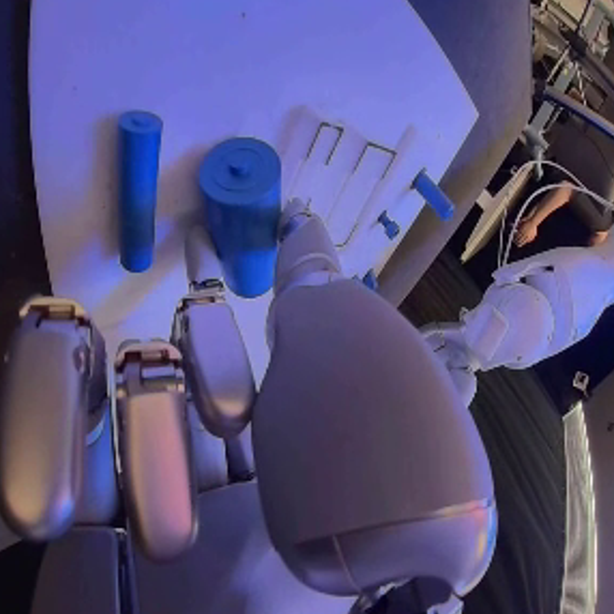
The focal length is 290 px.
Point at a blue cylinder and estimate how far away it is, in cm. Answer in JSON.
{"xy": [140, 129], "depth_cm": 7.6}
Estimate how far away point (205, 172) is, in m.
0.106
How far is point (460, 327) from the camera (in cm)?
33.9
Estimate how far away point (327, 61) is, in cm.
11.3
